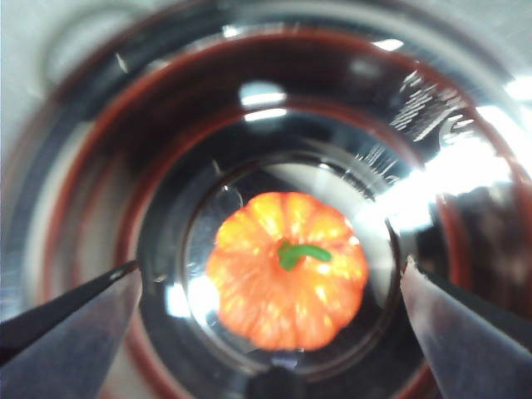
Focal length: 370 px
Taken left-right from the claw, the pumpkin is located 0.3 in to the right.
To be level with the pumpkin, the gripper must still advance 1.1 in.
